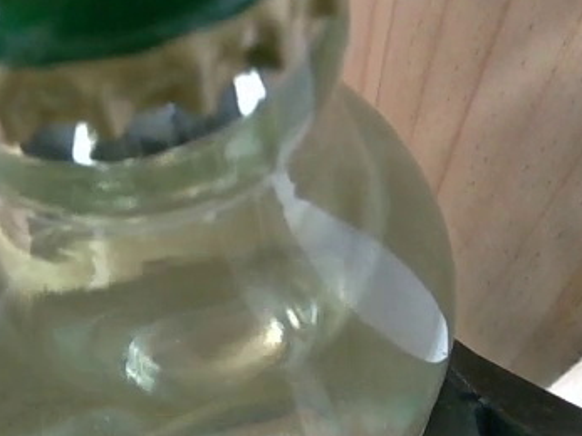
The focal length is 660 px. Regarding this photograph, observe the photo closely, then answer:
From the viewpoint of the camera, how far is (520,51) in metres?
0.10

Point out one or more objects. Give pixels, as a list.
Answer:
- clear soda-water bottle [187, 336]

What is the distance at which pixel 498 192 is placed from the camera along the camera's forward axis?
4.74 inches

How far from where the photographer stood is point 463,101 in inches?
4.81

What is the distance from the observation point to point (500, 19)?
10.5 centimetres

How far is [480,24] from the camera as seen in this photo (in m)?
0.11

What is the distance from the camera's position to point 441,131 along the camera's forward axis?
0.13m
